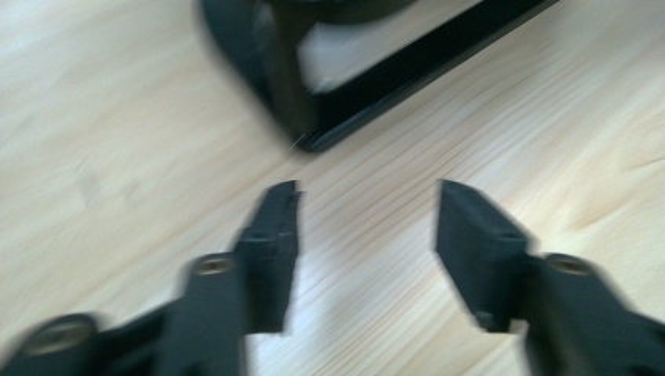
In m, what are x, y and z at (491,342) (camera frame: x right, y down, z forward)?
(0.074, 0.072, 0.158)

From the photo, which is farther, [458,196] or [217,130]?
[217,130]

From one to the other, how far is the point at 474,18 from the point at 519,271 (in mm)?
224

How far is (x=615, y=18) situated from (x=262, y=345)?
328mm

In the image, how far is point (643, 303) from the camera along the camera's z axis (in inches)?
6.45

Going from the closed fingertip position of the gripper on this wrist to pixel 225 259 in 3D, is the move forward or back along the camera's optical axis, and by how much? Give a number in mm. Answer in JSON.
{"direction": "back", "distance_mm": 42}

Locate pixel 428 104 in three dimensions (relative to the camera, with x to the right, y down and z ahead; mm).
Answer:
(63, -55, 221)

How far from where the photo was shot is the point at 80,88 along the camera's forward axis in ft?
0.781

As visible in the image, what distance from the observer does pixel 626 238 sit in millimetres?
178

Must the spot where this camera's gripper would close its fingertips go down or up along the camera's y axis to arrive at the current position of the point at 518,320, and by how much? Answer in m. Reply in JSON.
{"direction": "down", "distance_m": 0.022}

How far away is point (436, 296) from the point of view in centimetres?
16.8

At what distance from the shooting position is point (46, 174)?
206 millimetres

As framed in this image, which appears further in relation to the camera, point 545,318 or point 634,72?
point 634,72

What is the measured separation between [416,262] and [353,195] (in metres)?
0.050

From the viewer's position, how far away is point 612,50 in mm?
237

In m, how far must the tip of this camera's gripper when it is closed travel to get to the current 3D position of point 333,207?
0.078

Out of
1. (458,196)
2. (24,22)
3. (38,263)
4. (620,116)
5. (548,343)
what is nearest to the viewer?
(548,343)

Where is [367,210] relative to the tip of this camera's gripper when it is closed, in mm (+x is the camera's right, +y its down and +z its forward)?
(10, 5, 76)

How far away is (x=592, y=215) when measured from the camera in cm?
18.4

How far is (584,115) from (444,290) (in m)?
0.149

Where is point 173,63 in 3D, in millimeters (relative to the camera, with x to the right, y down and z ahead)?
(-116, -91, 246)

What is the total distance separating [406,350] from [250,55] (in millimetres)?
206

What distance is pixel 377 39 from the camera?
0.808 ft

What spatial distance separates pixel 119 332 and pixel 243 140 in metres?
0.162

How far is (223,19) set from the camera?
0.257 meters

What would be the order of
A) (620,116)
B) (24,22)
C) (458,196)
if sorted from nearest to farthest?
1. (458,196)
2. (620,116)
3. (24,22)
